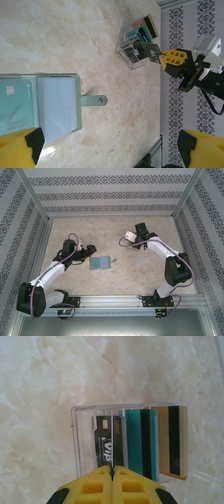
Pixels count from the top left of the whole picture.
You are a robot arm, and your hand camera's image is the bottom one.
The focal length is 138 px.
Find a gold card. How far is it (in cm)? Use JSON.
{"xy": [173, 441], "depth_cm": 16.4}
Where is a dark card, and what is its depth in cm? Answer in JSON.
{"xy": [105, 444], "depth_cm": 17.0}
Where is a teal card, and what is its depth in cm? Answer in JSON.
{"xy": [138, 441], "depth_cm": 16.3}
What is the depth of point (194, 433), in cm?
28.6
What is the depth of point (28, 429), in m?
0.163
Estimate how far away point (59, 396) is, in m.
0.175
